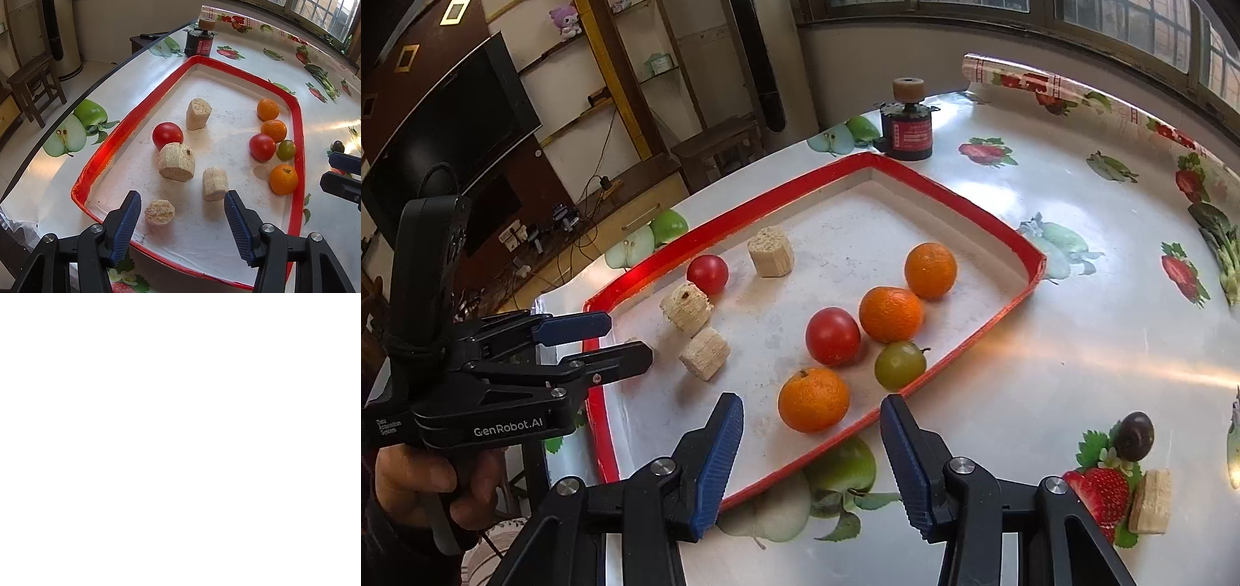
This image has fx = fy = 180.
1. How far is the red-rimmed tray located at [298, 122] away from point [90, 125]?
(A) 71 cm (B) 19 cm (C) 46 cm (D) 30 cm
(D) 30 cm
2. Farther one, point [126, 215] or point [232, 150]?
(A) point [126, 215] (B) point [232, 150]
(B) point [232, 150]
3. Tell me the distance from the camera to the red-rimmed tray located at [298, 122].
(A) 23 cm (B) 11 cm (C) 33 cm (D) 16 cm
(A) 23 cm
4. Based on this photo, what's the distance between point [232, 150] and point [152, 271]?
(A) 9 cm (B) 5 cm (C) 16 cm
(C) 16 cm
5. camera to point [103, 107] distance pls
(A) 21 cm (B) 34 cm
(A) 21 cm
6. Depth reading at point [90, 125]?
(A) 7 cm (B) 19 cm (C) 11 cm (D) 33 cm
(B) 19 cm
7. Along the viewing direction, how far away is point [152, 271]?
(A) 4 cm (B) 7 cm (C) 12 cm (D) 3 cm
(C) 12 cm
